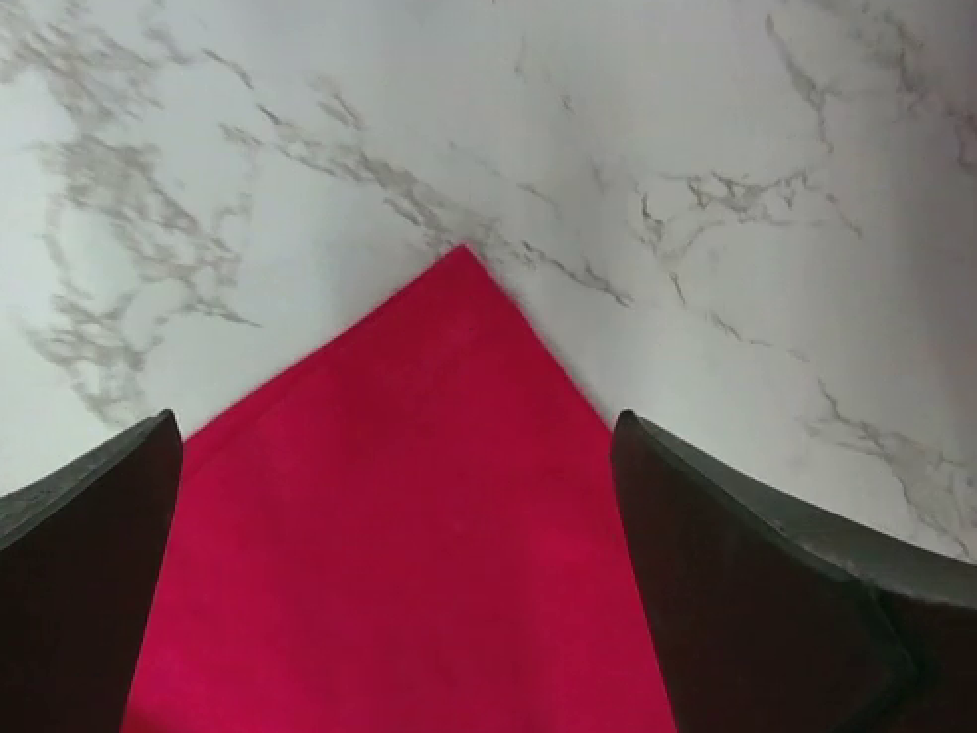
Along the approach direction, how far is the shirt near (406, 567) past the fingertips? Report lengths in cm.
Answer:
Roughly 0.8 centimetres.
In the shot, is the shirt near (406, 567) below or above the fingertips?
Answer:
Below.
